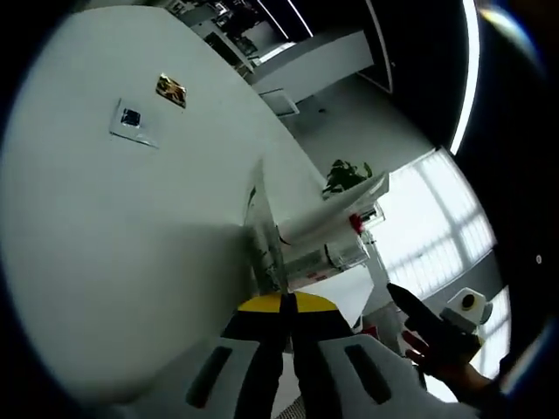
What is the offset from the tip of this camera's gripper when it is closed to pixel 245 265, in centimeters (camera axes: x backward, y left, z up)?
(-7.6, 4.1, -1.5)

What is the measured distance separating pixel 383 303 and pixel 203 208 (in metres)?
2.459

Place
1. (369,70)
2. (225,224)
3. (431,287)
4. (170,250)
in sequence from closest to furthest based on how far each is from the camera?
1. (170,250)
2. (225,224)
3. (431,287)
4. (369,70)

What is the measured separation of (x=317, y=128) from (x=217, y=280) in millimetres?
3329

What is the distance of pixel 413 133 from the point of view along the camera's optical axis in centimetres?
225.5

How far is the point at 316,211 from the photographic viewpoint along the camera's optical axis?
8.61 inches

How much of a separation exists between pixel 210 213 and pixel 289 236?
0.333 ft

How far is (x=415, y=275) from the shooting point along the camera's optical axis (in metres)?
1.801

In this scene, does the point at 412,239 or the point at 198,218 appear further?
the point at 412,239

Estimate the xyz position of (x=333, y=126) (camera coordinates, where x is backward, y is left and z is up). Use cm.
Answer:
(-292.5, -86.7, 144.7)

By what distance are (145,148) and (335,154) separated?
114.80 inches

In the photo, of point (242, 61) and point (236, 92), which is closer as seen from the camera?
point (236, 92)

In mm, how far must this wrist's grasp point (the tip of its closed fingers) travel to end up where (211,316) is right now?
70

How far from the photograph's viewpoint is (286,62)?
208.9 centimetres

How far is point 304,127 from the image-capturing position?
3181mm

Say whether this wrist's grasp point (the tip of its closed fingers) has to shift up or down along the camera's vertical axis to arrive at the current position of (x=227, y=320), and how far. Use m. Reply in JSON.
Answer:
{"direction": "down", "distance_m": 0.049}

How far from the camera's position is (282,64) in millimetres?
2104

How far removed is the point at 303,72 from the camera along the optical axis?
2249 mm

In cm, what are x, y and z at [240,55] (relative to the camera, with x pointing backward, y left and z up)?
(-180.8, 58.5, 208.1)

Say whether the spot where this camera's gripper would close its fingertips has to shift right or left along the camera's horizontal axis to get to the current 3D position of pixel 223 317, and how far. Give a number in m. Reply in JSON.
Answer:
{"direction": "left", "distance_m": 0.050}

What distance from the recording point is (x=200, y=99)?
28.9 cm

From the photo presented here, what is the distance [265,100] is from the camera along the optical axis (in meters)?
1.116

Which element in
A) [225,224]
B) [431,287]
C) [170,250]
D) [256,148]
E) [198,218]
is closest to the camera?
[170,250]

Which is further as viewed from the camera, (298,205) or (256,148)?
(298,205)

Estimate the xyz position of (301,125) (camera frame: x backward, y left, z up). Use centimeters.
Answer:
(-322.9, -34.1, 157.8)

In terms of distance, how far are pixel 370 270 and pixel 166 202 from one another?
2432 millimetres

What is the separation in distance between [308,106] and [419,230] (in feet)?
9.829
